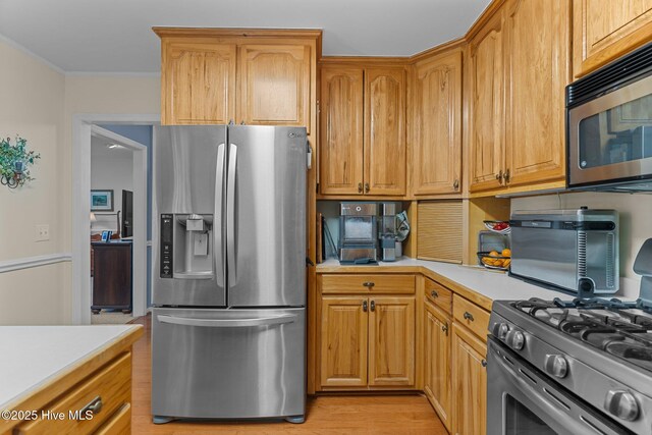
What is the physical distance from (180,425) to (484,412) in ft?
5.57

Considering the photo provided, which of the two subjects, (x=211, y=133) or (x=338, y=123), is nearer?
(x=211, y=133)

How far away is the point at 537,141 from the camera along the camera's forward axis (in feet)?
5.55

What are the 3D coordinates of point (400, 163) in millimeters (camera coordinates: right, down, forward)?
(564, -407, 2863)

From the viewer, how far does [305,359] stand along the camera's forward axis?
7.52 ft

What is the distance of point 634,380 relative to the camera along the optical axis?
0.76 meters

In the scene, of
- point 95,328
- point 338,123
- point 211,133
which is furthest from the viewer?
point 338,123

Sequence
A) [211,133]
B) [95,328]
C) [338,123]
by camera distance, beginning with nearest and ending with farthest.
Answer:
[95,328], [211,133], [338,123]

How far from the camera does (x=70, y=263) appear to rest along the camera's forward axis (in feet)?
10.6

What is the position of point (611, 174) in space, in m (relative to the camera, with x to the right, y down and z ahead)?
(0.87, -0.13, 1.16)

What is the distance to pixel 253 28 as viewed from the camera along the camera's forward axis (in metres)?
2.39

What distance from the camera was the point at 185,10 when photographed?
2.17m

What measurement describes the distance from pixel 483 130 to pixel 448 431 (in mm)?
1705

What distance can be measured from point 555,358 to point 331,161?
2.07 meters

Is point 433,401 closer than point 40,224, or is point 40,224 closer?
point 433,401

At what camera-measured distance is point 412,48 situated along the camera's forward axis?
2.66 m

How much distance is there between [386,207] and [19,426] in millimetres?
2376

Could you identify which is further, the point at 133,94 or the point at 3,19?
the point at 133,94

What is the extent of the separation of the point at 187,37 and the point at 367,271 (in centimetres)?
190

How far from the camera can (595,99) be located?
122 centimetres

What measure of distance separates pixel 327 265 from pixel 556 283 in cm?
135

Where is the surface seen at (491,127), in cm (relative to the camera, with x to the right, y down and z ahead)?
(94, -51, 217)

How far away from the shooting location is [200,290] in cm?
218
